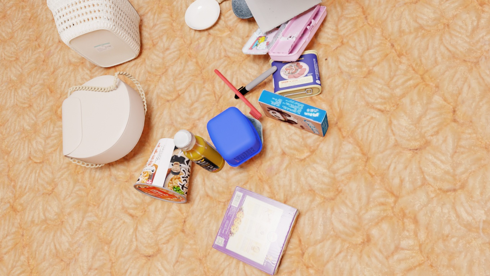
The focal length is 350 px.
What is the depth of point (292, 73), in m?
0.803
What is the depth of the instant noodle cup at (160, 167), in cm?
82.0
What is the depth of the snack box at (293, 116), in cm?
78.7
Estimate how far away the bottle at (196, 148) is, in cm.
76.5
